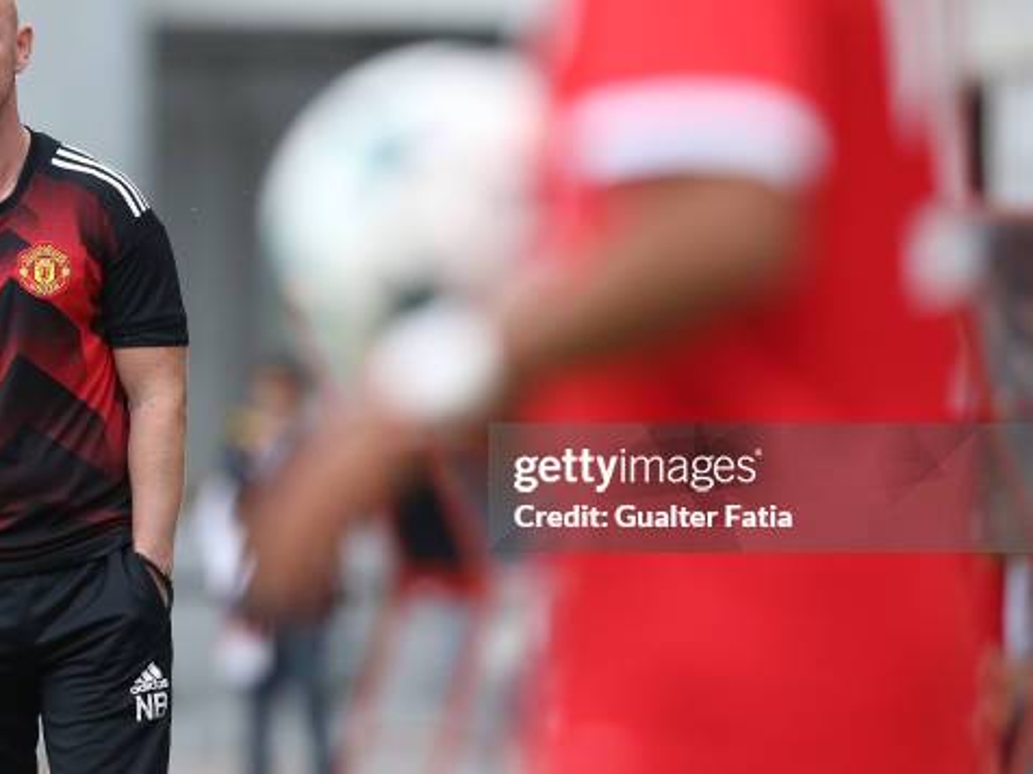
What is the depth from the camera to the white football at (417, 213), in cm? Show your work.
Edge pixels: (348, 70), (348, 374)
Physical size across the line of sight ~ 26.1 cm
Apparent size = 374 - 70 = 304 px
Focal length ~ 15900 px
Distance from the camera = focal length * physical size / apparent size = 15900 * 26.1 / 304 = 1365.1 cm
